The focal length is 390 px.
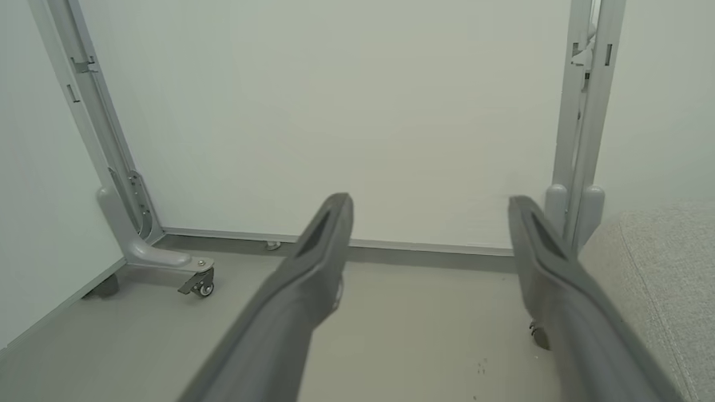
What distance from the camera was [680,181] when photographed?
63.5 centimetres

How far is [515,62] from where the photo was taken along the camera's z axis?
2.084 ft

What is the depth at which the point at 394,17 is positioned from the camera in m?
0.664

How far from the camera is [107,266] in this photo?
3.069 feet

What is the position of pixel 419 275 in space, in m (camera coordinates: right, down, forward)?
(0.141, 0.169, 0.894)

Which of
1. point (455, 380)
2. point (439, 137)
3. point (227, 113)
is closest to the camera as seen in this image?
point (455, 380)

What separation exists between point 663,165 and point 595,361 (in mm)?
773

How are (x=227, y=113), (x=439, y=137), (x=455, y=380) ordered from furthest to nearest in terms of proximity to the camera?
(x=227, y=113)
(x=439, y=137)
(x=455, y=380)

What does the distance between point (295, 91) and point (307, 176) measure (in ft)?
0.609

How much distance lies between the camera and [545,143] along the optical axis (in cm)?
68.5

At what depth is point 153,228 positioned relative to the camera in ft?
3.522

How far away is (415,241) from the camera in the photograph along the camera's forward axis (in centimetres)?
87.6

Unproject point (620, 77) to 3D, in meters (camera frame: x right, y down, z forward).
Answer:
(0.441, -0.206, 0.591)

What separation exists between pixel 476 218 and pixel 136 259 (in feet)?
2.496

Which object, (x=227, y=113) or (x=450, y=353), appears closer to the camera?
(x=450, y=353)

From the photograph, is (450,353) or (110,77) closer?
(450,353)

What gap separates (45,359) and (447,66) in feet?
3.128

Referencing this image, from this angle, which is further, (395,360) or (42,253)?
(42,253)

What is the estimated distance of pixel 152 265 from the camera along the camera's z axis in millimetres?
956

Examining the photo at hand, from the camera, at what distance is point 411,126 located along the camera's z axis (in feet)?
2.465

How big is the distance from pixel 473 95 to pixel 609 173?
11.62 inches

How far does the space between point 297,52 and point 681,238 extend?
0.673 m

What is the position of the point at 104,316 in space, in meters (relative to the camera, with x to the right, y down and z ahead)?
(-0.544, 0.247, 0.940)
